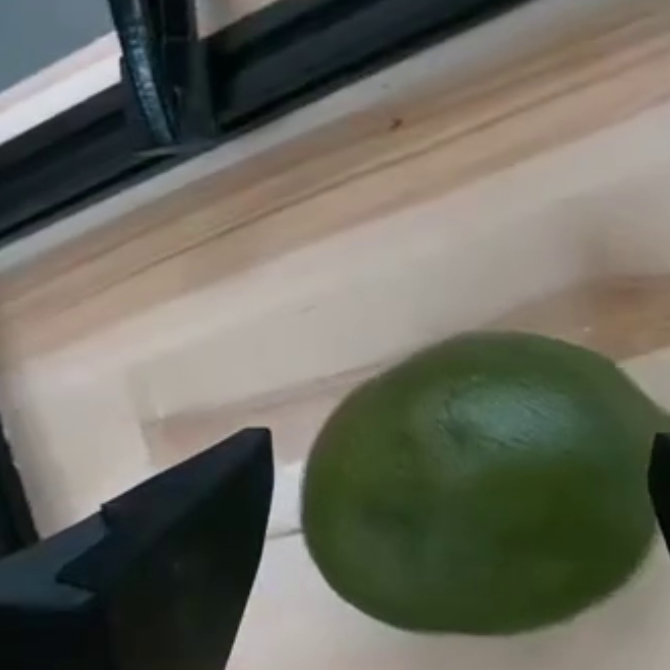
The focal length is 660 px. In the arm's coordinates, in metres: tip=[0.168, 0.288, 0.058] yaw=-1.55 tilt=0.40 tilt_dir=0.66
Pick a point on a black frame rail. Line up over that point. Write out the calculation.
Black frame rail: at (206, 88)
Where the gripper would land: (517, 412)
Error right in the image: about -0.075 m
Error up in the image: about 0.084 m
Image right, in the arm's axes = (cos(yaw), sin(yaw)) = (cos(-1.55), sin(-1.55)) = (0.021, -1.000)
Image up, in the arm's axes = (-sin(yaw), cos(yaw)) = (1.000, 0.021)
Move = error right * image right + error up * image up = -0.075 * (0.021, -1.000) + 0.084 * (1.000, 0.021) = (0.082, 0.077) m
New position = tip + move = (0.168, 0.288) + (0.082, 0.077) = (0.250, 0.365) m
Length of the move = sqrt(0.082^2 + 0.077^2) = 0.112 m
Lined up already (within 0.02 m)? 0.112 >= 0.02, so no
